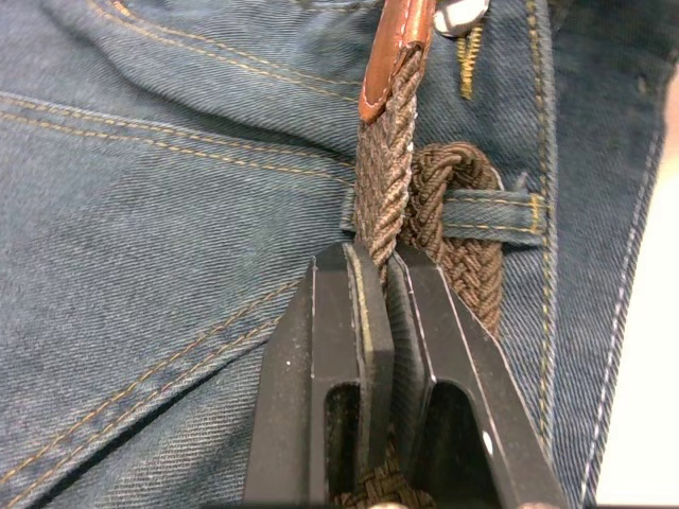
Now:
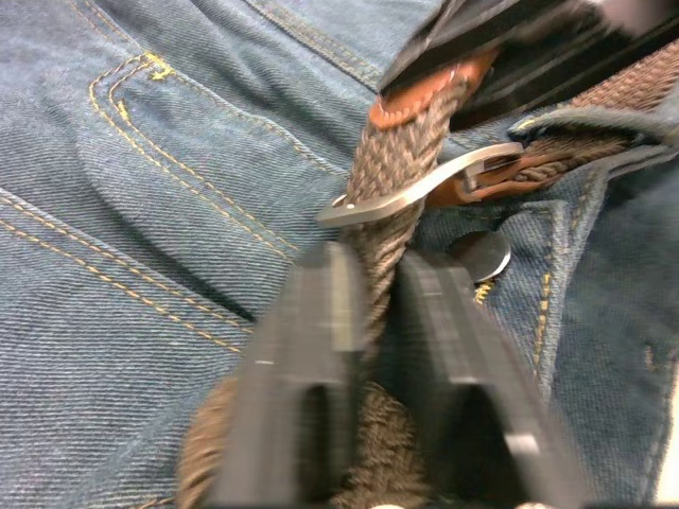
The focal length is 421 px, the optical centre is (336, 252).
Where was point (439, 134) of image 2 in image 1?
moved
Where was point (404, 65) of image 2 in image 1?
moved
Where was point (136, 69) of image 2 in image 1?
out of view
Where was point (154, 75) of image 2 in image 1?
out of view
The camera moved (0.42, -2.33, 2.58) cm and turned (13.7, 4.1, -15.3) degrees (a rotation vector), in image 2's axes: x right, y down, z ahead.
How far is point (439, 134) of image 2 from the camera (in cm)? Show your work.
In image 1: it moved, so can't triangulate
Estimated depth ≈ 8.3 cm
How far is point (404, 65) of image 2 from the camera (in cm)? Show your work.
In image 1: it moved, so can't triangulate
Estimated depth ≈ 8.7 cm
